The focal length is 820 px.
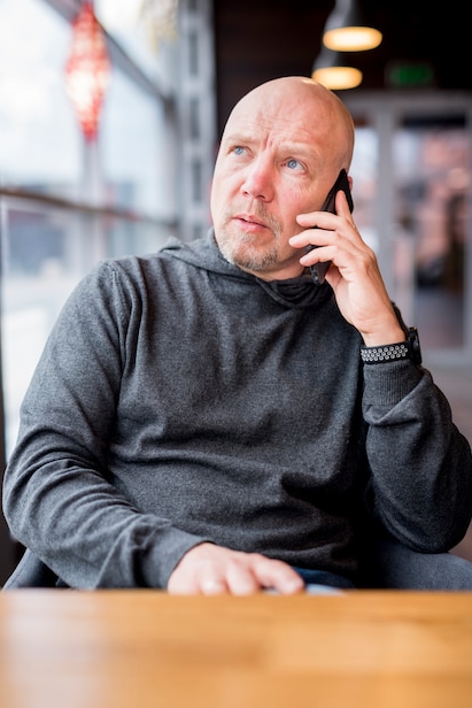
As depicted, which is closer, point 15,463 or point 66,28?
point 15,463

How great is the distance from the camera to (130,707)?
62 centimetres

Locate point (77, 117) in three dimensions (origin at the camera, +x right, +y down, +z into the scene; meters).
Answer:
(-0.63, -0.94, 3.29)

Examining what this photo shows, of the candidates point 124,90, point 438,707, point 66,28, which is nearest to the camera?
point 438,707

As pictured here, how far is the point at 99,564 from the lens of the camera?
116 cm

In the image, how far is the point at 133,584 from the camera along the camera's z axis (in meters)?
1.11

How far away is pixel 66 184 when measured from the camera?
13.3 ft

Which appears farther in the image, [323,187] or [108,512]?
[323,187]

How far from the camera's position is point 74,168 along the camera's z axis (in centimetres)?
422

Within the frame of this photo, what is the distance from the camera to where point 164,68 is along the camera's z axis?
677 centimetres

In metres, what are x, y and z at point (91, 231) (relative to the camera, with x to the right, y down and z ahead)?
(-0.79, -0.67, 4.49)

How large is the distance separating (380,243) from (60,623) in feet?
27.1

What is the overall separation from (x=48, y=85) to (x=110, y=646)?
3.38 meters

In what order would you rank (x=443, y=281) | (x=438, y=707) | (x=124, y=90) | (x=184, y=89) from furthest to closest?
(x=443, y=281), (x=184, y=89), (x=124, y=90), (x=438, y=707)

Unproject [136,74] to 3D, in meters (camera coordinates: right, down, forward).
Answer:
(-0.66, -1.85, 5.43)

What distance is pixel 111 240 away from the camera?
492 centimetres

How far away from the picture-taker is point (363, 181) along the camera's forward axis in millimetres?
8674

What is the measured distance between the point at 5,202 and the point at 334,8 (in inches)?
227

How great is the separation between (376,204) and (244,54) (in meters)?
2.06

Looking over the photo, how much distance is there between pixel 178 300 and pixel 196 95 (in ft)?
19.5

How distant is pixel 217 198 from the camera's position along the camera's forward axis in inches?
63.2

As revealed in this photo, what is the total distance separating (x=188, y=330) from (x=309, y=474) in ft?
1.12

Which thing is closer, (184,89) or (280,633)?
(280,633)
